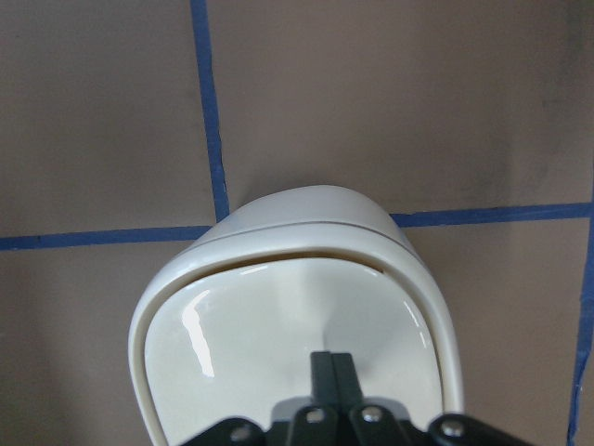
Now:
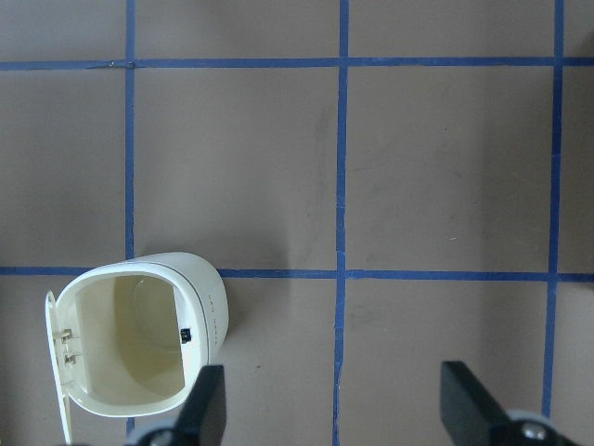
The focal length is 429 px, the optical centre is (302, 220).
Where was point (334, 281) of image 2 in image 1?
[586, 221]
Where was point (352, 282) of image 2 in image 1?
out of view
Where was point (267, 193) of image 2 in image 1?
[467, 69]
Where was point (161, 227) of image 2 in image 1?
[271, 149]
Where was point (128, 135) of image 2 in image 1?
out of view
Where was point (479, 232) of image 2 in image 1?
out of view
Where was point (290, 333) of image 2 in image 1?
[504, 311]
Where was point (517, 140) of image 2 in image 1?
out of view
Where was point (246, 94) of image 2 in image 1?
out of view
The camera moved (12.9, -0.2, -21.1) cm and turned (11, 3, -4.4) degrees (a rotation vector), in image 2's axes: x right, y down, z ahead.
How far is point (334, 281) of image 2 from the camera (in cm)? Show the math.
Match in image 1: (586, 221)
Lens distortion: small
Without the rotation = (586, 221) rotated by (-11, -3, 4.4) degrees = (557, 324)
Disparity in x = 557 - 334 = 223 px
Pixels from centre = 557 - 302 = 255 px
Depth = (focal length * move right - pixels from centre * move ahead) / disparity = (429 * 12.9 - 255 * (-21.1)) / 223 = (5534.1 - (-5380.5)) / 223 = 10914.6 / 223 = 48.9 cm
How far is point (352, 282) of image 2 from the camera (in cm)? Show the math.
Match in image 1: out of view, so can't triangulate
Estimated depth: about 48.7 cm
